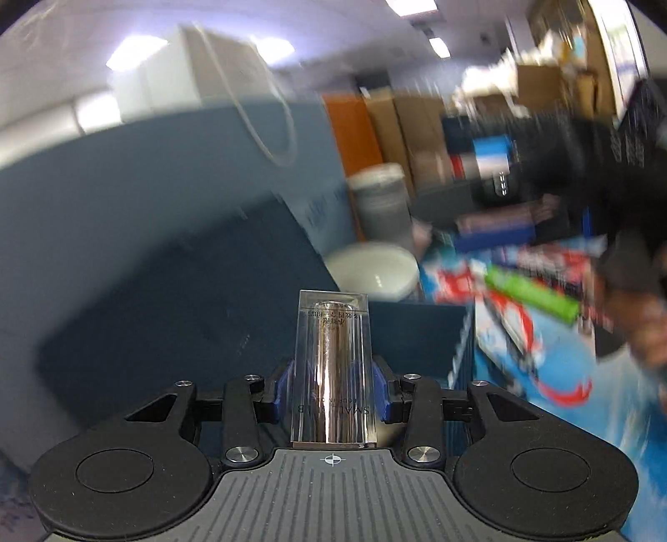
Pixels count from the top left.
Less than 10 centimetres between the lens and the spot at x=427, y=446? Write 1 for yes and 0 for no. 1
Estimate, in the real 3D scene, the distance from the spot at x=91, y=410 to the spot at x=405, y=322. Looks like 21.9 centimetres.
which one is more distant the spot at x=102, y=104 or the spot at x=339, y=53 The spot at x=339, y=53 is more distant.
